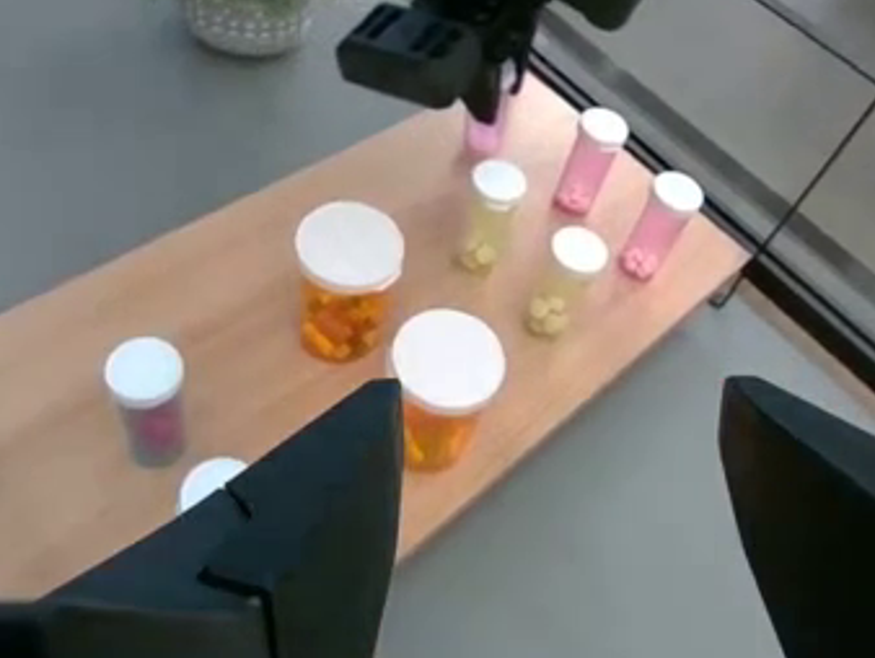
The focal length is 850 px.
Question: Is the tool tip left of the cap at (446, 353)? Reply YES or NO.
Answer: NO

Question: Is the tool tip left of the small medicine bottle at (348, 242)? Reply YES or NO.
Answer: NO

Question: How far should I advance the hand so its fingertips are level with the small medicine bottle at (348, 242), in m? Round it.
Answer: 0.24 m

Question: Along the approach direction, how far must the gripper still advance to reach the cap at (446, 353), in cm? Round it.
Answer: 21 cm

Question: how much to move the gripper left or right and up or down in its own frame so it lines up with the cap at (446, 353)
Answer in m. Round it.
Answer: 0.03 m left, then 0.09 m down

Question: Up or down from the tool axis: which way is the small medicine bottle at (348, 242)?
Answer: down

